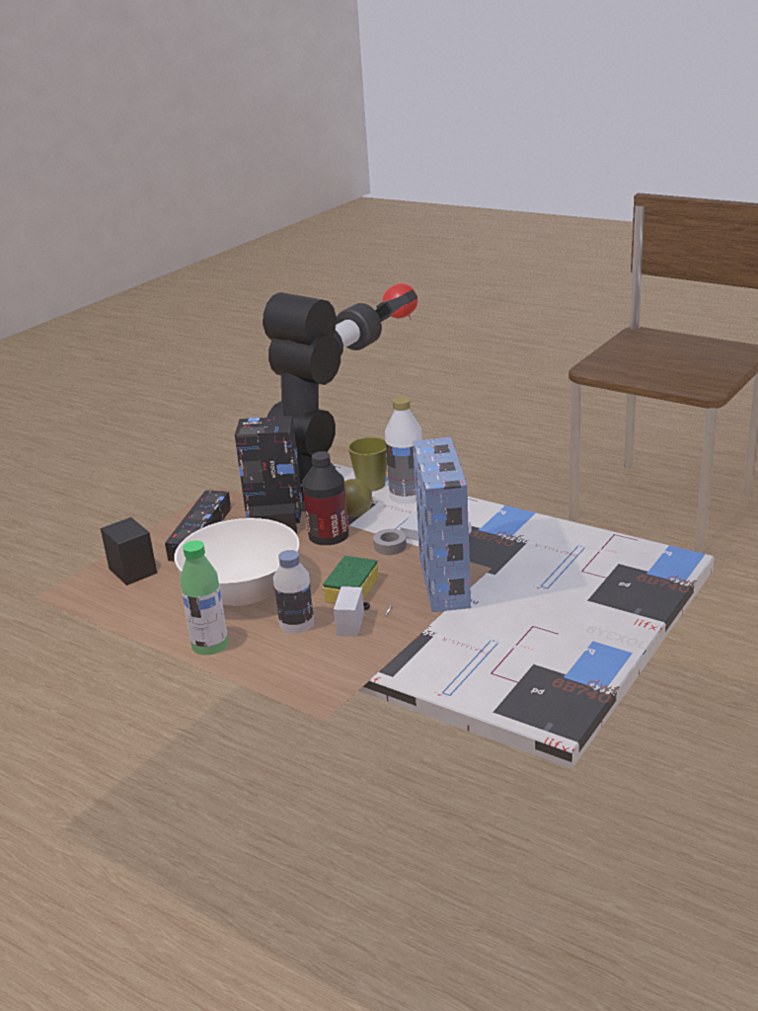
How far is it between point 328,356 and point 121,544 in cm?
47.7

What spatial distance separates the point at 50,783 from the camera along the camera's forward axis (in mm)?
2409

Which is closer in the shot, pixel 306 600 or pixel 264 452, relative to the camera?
pixel 306 600

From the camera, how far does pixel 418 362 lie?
4.417 meters

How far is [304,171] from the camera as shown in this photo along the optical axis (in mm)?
6418

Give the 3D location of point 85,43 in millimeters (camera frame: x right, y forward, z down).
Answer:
(-1312, 4998, -2062)

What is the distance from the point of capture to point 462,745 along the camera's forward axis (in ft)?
7.967

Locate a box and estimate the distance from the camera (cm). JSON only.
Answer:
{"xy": [442, 523], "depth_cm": 160.3}

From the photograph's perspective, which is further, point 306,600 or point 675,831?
point 675,831

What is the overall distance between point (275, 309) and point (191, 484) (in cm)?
178.1

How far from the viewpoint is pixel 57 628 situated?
2933 millimetres

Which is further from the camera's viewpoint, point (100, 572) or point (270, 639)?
point (100, 572)

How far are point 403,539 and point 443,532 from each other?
0.228 meters

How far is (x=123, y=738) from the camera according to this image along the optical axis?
252.3 centimetres

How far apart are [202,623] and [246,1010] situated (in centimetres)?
74.3

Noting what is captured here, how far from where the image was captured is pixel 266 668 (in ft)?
5.180

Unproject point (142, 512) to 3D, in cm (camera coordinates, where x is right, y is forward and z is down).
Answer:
(-73.3, 346.6, 2.3)

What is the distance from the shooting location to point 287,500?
75.53 inches
